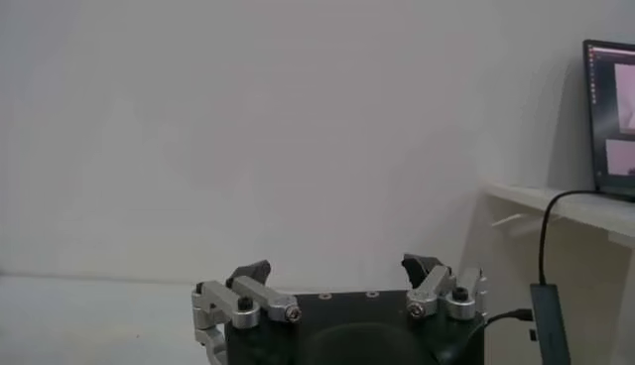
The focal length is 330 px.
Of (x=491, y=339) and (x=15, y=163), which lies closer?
(x=15, y=163)

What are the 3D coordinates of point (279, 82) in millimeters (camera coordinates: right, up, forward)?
(-67, 165, 523)

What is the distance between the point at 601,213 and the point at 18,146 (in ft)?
2.590

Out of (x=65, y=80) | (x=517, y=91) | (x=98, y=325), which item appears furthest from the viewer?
(x=517, y=91)

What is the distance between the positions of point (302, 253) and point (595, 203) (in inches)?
16.24

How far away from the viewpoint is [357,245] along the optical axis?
1.879ft

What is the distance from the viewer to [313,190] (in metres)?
0.553

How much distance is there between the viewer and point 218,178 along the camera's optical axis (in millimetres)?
538

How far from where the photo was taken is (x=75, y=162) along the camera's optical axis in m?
0.518

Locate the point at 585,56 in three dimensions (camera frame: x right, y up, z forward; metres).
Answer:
(0.443, 0.218, 0.546)

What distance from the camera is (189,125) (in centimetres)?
52.3

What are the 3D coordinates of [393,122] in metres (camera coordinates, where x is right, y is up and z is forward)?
(0.120, 0.106, 0.546)

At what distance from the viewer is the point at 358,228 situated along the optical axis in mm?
568

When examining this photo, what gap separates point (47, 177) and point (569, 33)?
88.6cm

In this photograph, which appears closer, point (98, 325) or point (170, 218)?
point (98, 325)

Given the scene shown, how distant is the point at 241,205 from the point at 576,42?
62.9cm

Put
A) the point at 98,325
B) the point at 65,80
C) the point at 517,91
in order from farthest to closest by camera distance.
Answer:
1. the point at 517,91
2. the point at 65,80
3. the point at 98,325

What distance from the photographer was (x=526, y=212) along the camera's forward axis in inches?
22.26

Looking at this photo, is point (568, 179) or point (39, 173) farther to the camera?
point (568, 179)

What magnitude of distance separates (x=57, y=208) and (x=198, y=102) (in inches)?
11.28

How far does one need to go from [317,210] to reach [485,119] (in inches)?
12.86

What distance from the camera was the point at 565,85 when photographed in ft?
1.840

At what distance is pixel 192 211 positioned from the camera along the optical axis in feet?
1.781
